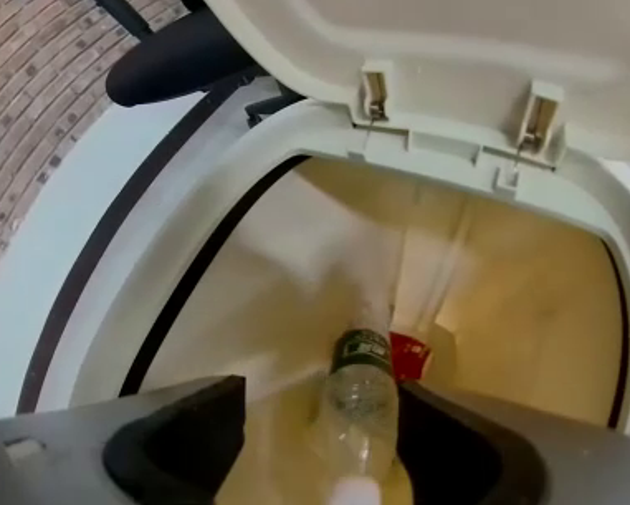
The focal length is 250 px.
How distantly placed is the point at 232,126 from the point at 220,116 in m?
0.150

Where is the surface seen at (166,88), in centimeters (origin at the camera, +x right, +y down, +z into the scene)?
(-20.7, -22.8, 28.4)

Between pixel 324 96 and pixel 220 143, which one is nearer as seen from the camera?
pixel 324 96

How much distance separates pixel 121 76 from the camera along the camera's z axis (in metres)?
0.276

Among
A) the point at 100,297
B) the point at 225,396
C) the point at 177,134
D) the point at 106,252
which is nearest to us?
the point at 225,396

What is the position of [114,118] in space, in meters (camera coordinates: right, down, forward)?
(-0.780, -0.525, 0.763)

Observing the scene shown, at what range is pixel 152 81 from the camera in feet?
0.899

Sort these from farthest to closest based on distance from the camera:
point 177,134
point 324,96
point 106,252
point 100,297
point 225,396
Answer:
point 177,134
point 106,252
point 100,297
point 324,96
point 225,396

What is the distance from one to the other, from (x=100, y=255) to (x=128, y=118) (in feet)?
1.837

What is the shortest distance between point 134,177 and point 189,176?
256mm

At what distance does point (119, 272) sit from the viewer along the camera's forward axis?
76.9 cm

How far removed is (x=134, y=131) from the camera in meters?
0.839

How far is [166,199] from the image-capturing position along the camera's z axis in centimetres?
86.7

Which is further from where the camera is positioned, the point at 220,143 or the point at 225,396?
the point at 220,143

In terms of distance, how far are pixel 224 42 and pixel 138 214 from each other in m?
0.887

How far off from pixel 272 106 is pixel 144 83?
0.496 m

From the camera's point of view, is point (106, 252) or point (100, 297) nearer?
point (100, 297)

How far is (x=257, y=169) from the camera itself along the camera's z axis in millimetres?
117

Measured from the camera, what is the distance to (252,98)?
1049 mm

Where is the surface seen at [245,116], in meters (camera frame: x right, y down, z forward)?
(-0.299, -0.582, 0.984)

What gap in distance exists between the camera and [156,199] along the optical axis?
35.08 inches

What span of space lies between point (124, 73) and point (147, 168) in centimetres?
77.4

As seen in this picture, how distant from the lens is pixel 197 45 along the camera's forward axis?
0.806 ft
